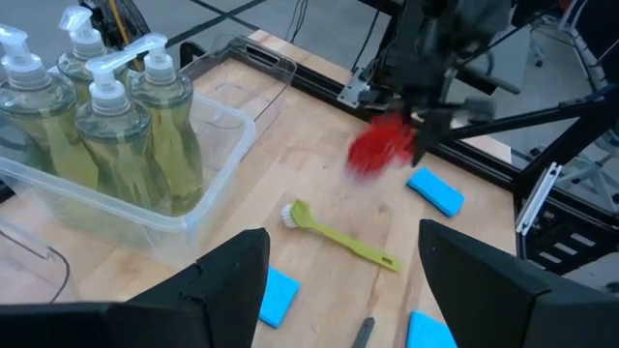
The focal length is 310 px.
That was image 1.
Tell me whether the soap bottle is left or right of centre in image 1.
left
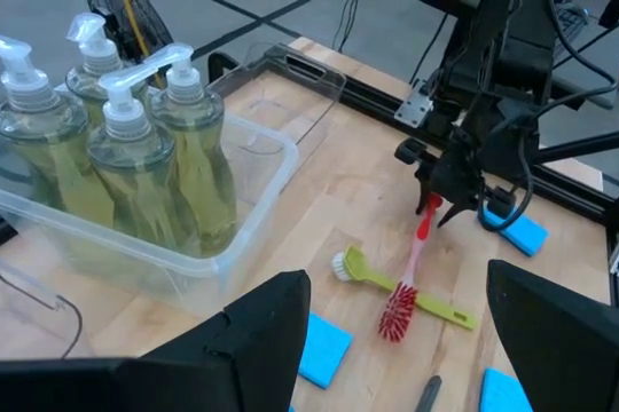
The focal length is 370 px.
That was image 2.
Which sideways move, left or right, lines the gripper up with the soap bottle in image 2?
left
